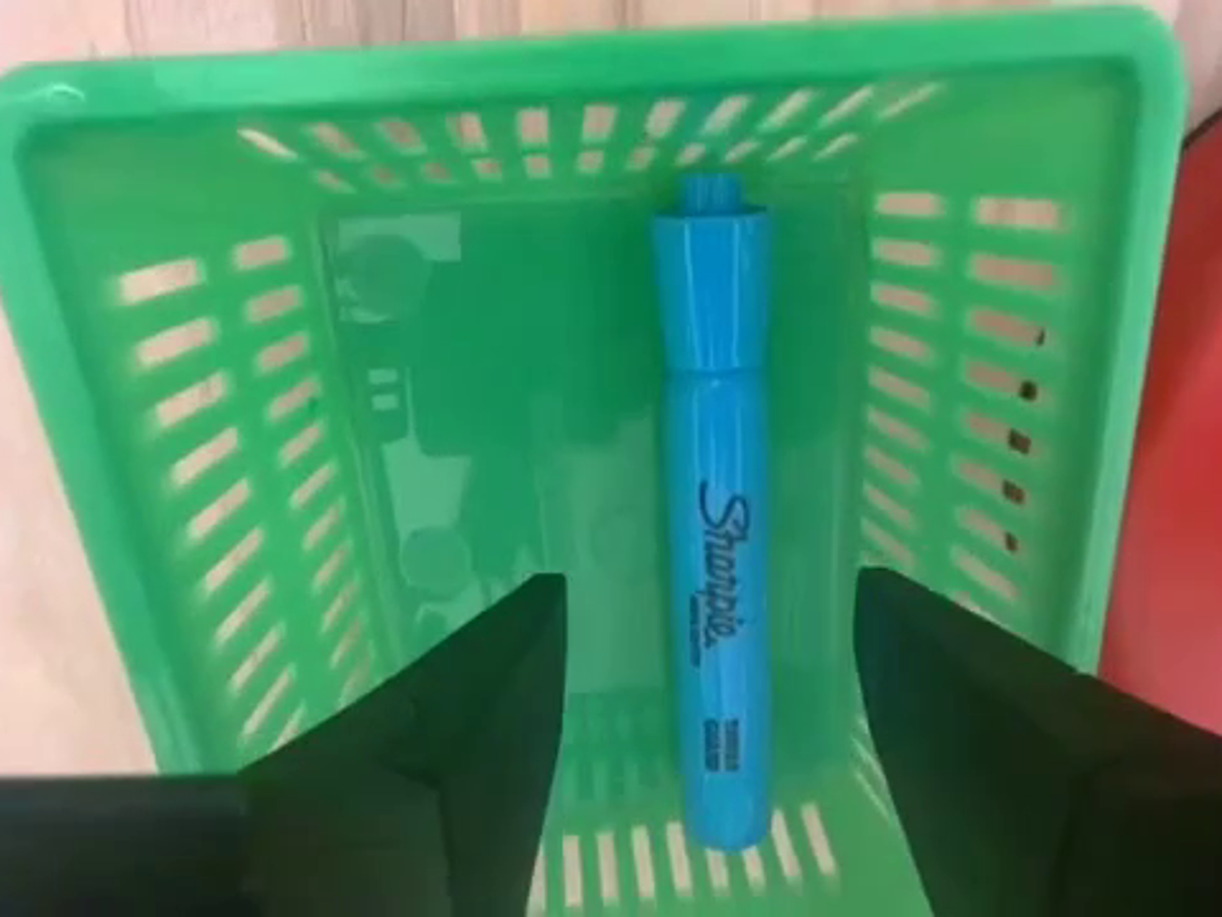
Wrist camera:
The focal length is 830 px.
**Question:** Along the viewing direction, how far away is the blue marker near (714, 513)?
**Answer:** 13 centimetres

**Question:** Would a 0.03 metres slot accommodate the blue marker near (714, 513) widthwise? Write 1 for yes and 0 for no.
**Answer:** 1

